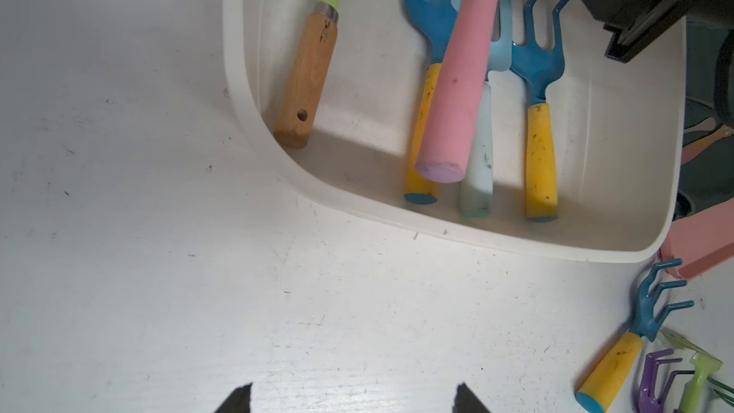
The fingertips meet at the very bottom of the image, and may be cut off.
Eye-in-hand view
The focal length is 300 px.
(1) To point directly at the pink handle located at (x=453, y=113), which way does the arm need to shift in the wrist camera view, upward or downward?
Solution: up
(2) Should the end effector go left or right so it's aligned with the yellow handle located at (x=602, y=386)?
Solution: right
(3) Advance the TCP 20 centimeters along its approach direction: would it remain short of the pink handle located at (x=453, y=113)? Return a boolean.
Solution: false
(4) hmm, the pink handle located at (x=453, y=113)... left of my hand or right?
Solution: right
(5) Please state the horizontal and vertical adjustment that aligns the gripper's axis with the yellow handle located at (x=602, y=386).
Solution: 25.4 centimeters to the right / 18.2 centimeters down
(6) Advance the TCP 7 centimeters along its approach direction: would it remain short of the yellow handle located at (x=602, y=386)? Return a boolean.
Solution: true
